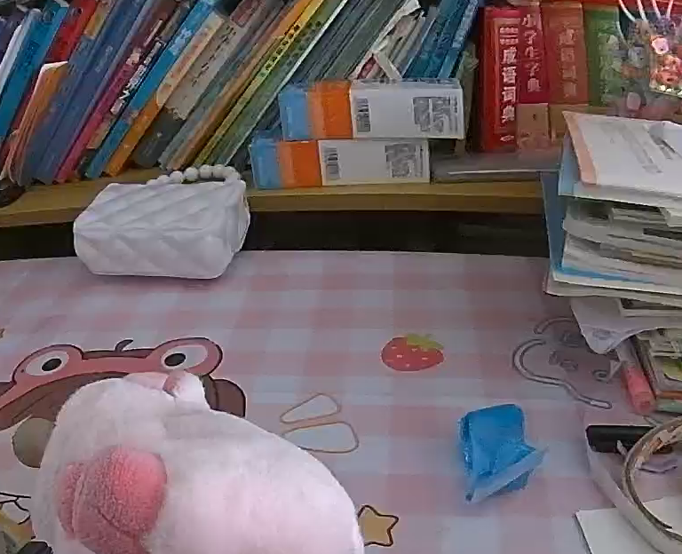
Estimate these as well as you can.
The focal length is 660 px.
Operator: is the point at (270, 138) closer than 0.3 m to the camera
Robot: No
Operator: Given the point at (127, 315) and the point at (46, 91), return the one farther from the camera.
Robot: The point at (46, 91)
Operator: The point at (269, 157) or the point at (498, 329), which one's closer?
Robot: The point at (498, 329)
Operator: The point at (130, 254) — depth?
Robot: Roughly 0.469 m
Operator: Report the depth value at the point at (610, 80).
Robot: Roughly 0.568 m
